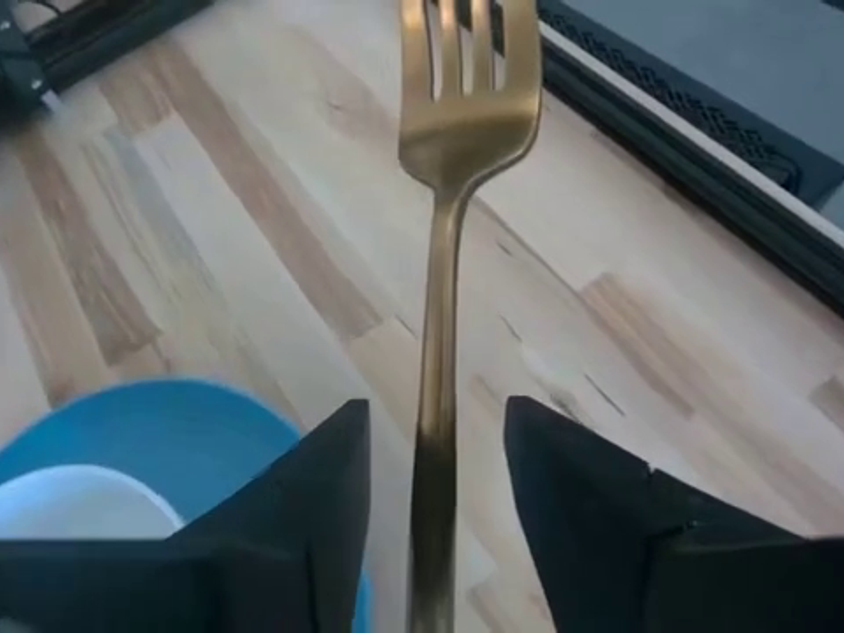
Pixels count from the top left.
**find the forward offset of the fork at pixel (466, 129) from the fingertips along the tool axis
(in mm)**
12

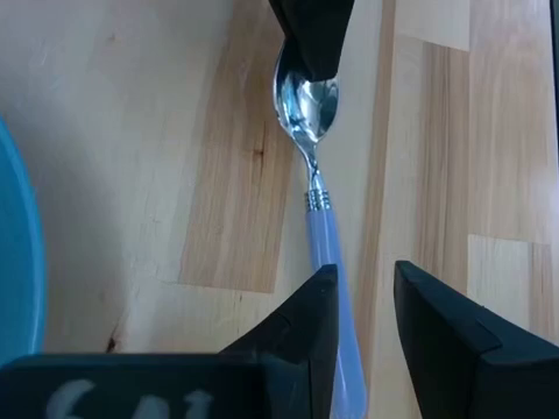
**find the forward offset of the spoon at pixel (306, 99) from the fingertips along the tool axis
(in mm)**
76

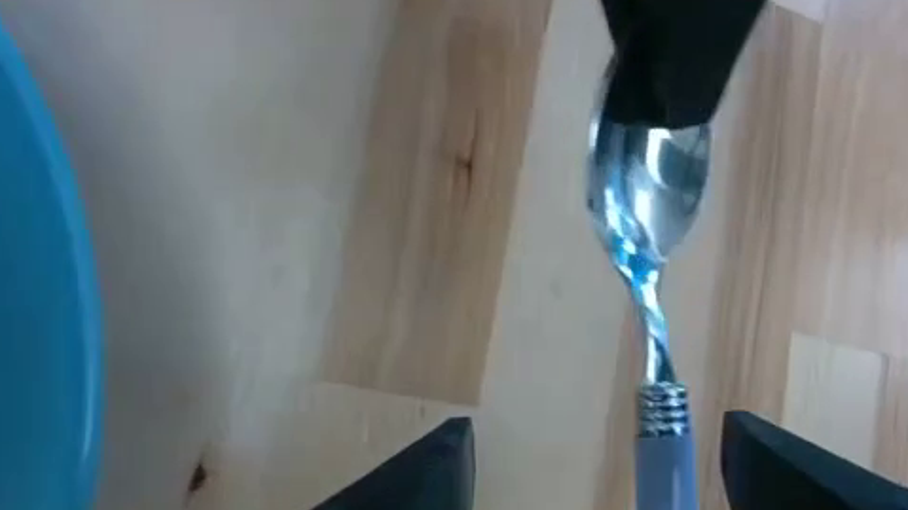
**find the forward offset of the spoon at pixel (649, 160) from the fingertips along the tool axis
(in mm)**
26

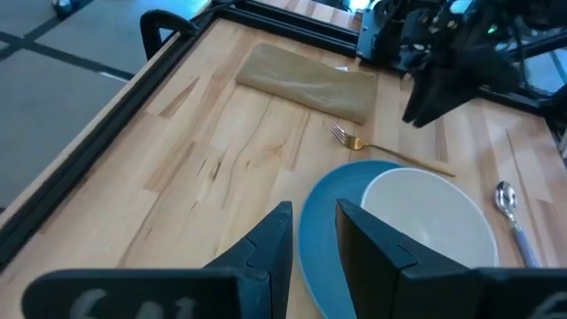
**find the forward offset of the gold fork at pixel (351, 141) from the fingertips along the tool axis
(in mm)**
349

